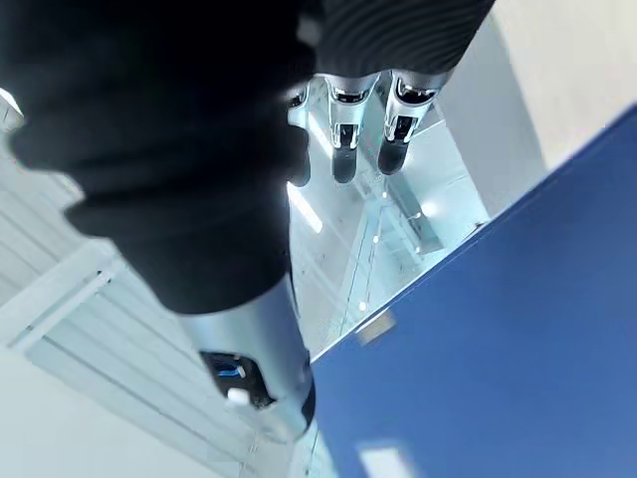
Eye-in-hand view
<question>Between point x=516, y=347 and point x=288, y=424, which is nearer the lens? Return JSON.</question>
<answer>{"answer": "point x=288, y=424"}</answer>
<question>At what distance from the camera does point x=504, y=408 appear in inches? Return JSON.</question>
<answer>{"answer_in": 4.6}</answer>
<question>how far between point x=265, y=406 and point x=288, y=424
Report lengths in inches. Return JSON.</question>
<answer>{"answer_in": 0.5}</answer>
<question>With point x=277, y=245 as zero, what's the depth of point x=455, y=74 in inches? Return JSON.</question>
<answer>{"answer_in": 37.6}</answer>
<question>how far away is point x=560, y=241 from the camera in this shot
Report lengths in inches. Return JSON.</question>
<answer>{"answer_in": 4.2}</answer>
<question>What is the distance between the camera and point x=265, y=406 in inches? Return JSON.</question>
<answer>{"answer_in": 2.9}</answer>
